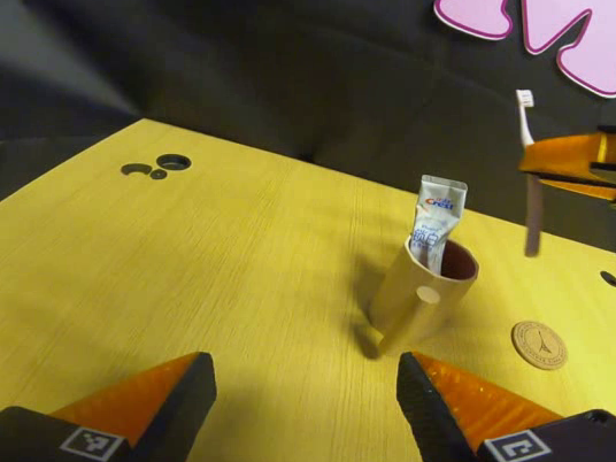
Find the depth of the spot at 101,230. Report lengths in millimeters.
361 mm
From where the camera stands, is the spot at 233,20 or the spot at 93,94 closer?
the spot at 233,20
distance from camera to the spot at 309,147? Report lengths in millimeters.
603 mm
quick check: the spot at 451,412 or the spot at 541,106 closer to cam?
the spot at 451,412
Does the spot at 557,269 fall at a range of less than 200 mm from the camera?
no
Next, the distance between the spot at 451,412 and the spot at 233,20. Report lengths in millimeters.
558 mm
